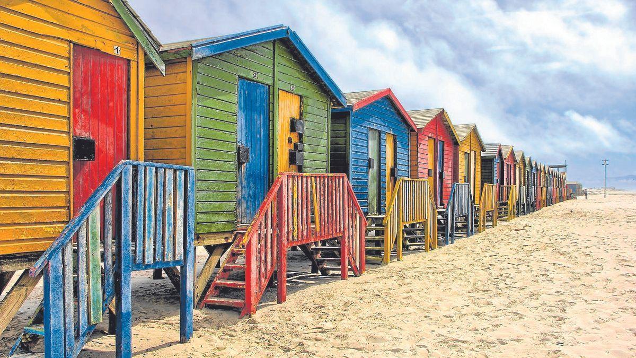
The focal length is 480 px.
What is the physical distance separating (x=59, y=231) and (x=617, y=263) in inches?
406

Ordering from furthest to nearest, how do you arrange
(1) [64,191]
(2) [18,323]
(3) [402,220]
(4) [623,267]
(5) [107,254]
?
(3) [402,220], (4) [623,267], (2) [18,323], (1) [64,191], (5) [107,254]

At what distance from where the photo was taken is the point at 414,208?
488 inches

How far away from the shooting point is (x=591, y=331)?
18.9 ft

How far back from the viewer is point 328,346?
5.48 meters

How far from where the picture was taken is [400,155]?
14.9 metres

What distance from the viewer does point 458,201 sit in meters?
15.6

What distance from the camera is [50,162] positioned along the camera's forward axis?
5.32 meters

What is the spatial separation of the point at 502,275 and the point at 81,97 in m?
7.79

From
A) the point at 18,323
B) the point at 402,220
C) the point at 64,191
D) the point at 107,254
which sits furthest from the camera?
the point at 402,220

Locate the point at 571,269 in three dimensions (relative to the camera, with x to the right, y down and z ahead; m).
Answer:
(5.06, 1.80, 9.67)

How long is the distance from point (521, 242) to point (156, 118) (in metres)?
11.5

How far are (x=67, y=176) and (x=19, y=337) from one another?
1.74 meters

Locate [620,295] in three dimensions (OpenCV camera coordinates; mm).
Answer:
(4689, 1797, 7508)

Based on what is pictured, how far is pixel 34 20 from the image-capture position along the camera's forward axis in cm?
524

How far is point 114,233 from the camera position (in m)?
6.97

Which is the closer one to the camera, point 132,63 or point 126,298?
point 126,298

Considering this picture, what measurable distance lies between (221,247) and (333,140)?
16.6 ft

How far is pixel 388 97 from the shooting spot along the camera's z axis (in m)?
13.7

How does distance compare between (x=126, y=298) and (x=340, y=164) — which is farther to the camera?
(x=340, y=164)

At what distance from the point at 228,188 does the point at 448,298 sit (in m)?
3.84

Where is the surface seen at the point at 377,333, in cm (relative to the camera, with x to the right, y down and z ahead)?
(72, 186, 584)
